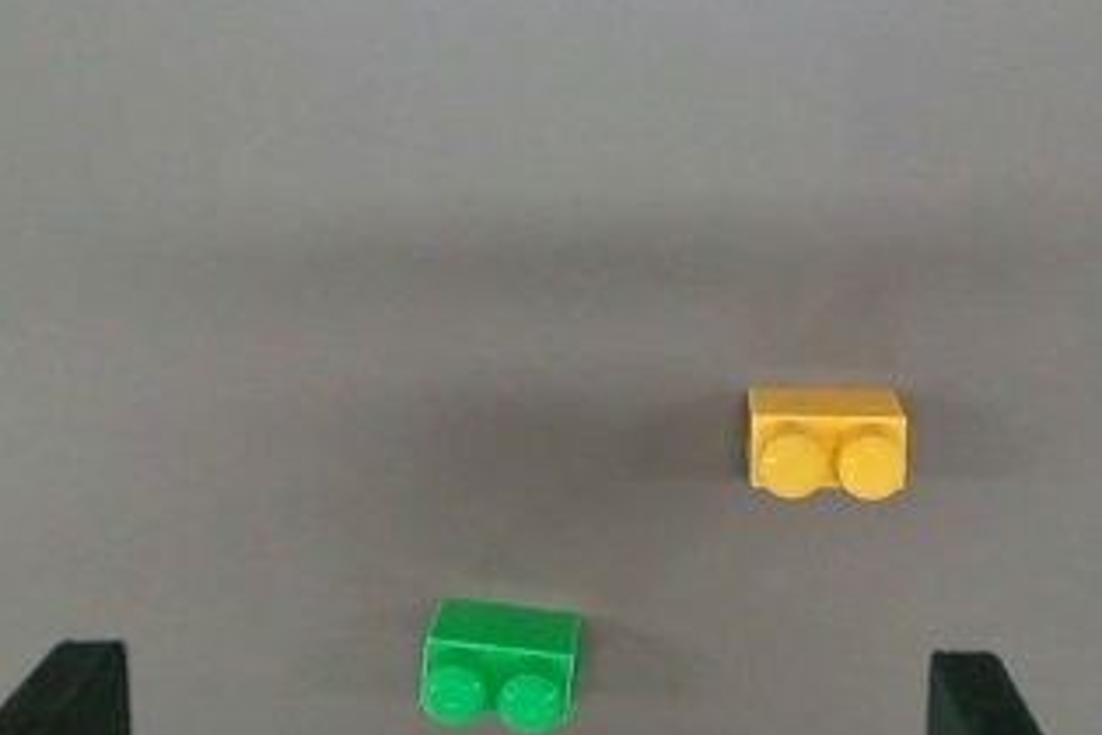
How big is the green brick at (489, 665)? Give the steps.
Real size ≈ 6.1 cm
Opposite edges: (426, 658), (572, 676)
Apparent size = √((572 - 426)² + (676 - 658)²) = 147 px
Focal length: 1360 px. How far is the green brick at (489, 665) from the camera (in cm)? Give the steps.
Depth = focal length · real size / apparent size = 1360 · 6.1 / 147 = 56.4 cm
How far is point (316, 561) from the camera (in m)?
0.60
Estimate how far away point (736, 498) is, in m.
0.59
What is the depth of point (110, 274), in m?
0.58
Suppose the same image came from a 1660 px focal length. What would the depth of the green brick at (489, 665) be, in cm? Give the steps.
Depth = focal length · real size / apparent size = 1660 · 6.1 / 147 = 68.9 cm
